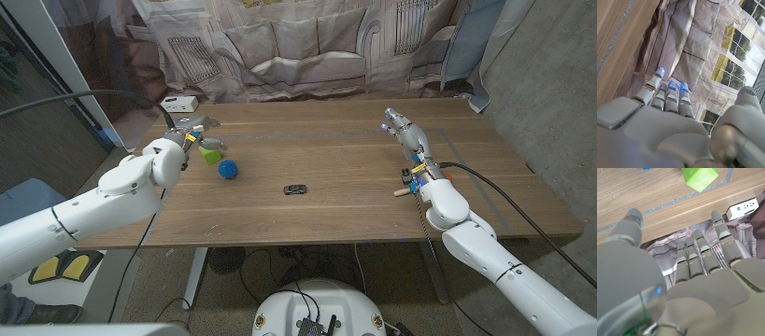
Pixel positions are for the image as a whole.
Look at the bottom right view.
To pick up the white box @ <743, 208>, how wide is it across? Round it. 0.07 meters
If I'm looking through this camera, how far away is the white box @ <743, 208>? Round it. 0.54 meters
